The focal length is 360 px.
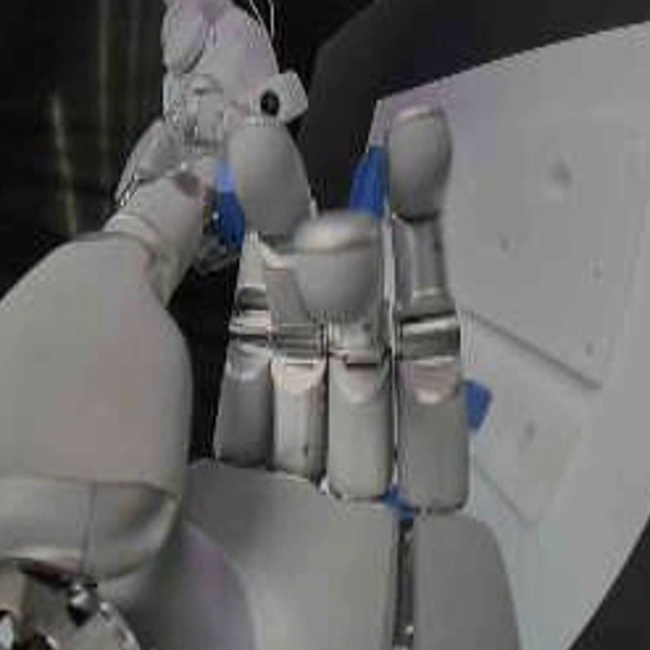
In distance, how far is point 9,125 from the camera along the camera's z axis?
35.46 inches

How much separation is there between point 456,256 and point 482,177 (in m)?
0.051

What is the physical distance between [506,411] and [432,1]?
0.344 m

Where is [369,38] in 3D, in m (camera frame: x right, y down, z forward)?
(0.090, -0.341, 0.481)

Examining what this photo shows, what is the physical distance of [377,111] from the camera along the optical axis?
436 mm

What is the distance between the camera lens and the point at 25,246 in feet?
3.511

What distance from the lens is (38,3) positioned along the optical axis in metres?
0.795

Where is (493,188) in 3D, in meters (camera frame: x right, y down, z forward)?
(0.125, -0.072, 0.242)

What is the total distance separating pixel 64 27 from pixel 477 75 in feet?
4.793

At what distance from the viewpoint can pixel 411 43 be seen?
14.58 inches

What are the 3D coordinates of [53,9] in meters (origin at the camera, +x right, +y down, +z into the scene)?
(-0.968, -0.973, 0.837)

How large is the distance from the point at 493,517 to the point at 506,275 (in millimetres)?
117

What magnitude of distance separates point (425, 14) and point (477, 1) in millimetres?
94

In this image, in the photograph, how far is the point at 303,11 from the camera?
126.4 centimetres

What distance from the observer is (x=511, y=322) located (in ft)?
0.706

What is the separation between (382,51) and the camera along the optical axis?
1.430 feet

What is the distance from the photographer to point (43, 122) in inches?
38.45
